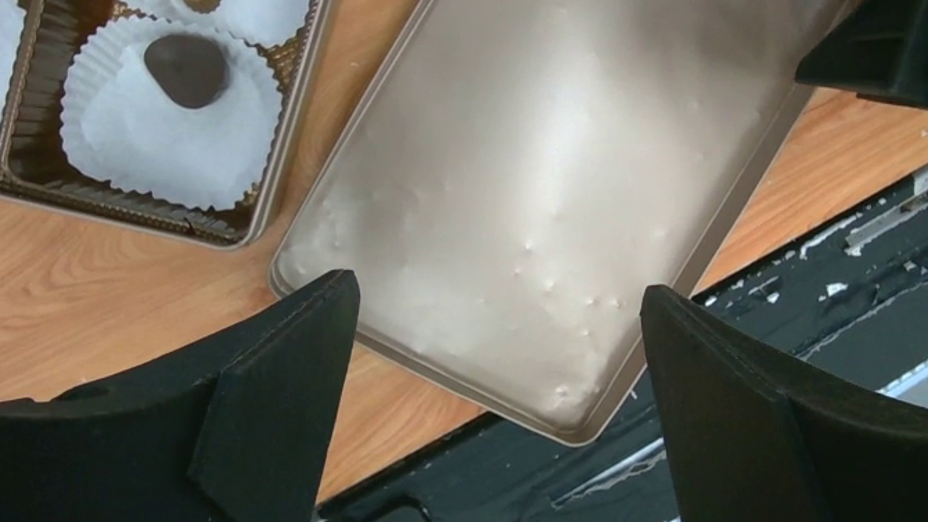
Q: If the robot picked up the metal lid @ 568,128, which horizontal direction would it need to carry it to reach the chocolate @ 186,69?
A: left
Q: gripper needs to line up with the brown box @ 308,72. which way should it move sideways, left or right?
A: left
